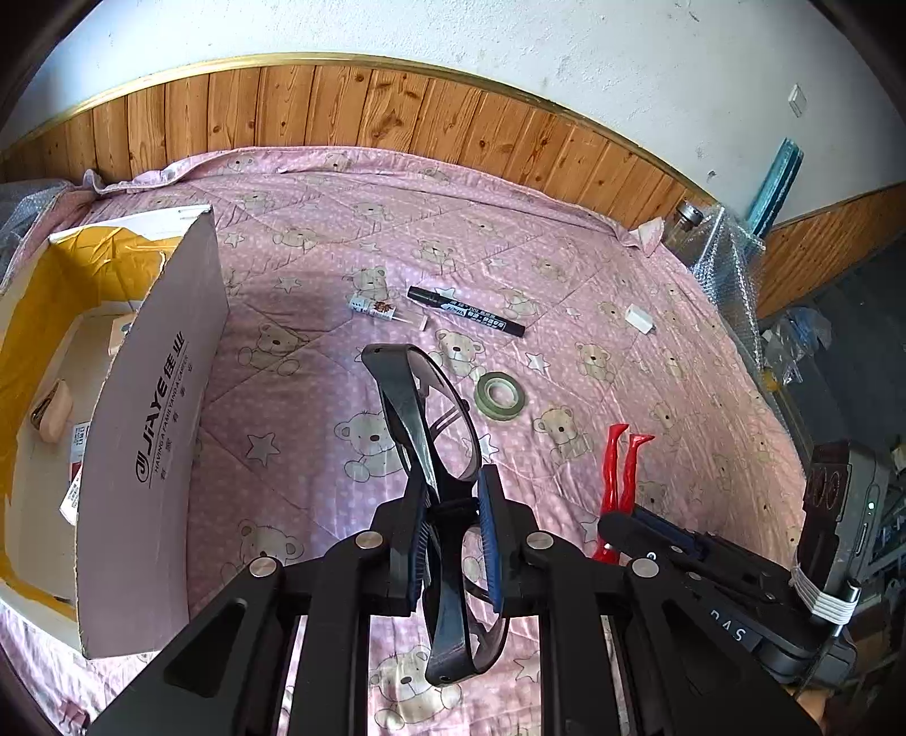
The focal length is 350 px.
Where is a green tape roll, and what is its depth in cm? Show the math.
Location: (499, 395)
Endpoints: (477, 381), (521, 411)
Size in the image = √((521 - 477)² + (411 - 381)²) = 53 px
Actual size ≈ 4.8 cm
Distance = focal length · actual size / size in the image = 350 · 4.8 / 53 = 31.7 cm
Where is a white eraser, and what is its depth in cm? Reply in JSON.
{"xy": [639, 319], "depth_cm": 46.5}
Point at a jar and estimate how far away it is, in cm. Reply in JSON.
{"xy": [687, 218], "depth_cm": 57.9}
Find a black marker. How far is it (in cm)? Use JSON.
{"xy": [464, 312], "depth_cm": 36.4}
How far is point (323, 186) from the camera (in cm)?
45.3
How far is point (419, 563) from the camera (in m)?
0.077
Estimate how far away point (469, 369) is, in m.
0.331
